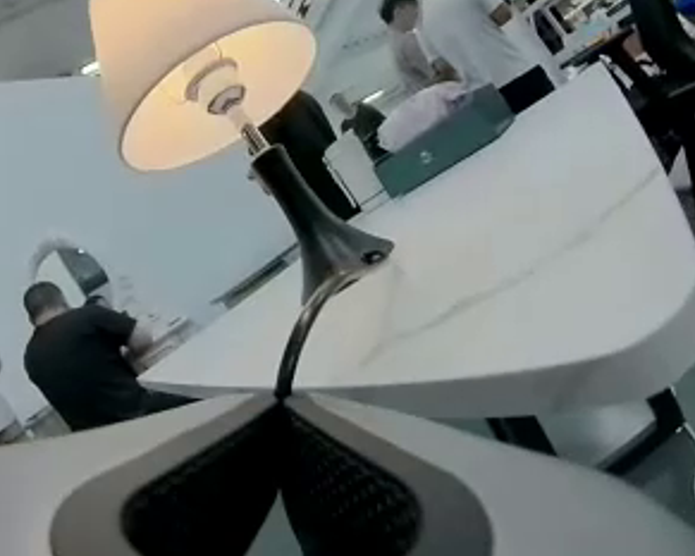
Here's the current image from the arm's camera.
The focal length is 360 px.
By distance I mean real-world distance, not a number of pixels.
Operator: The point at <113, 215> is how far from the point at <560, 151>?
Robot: 2293 millimetres
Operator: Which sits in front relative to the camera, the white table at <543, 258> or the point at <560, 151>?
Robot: the white table at <543, 258>
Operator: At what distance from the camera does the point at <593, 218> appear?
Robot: 122 millimetres
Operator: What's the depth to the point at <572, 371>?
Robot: 76 millimetres
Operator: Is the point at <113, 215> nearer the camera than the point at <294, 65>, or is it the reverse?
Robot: the point at <294, 65>
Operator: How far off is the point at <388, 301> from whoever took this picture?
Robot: 196 millimetres
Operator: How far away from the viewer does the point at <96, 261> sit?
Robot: 1814 millimetres
